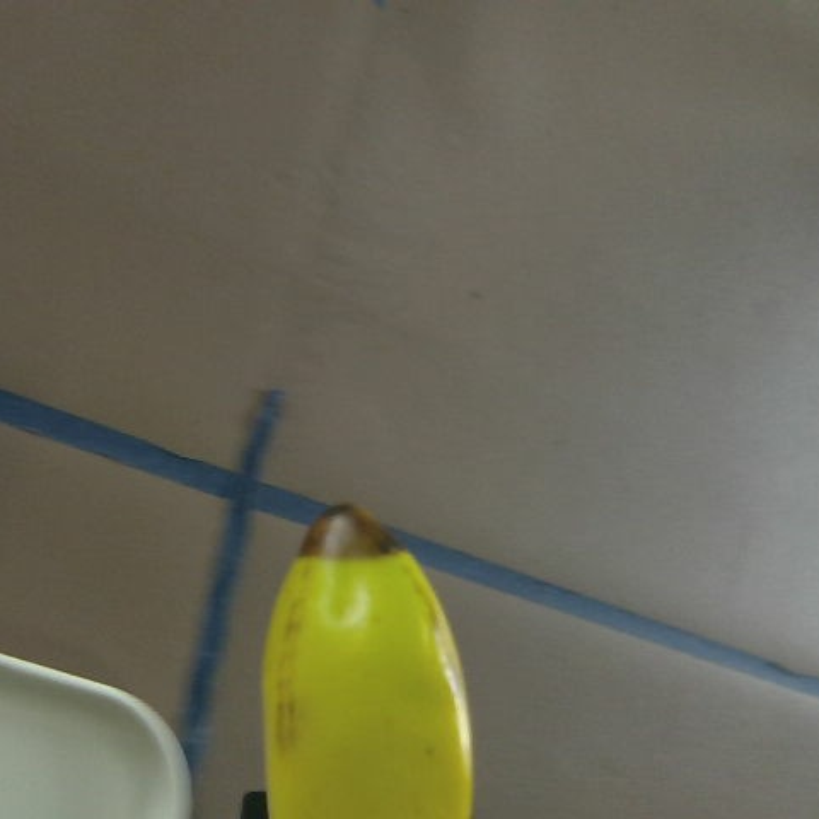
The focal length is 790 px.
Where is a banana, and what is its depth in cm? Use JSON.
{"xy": [369, 741], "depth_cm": 13.3}
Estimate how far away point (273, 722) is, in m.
0.14
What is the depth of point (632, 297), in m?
0.34
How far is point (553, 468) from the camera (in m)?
0.31
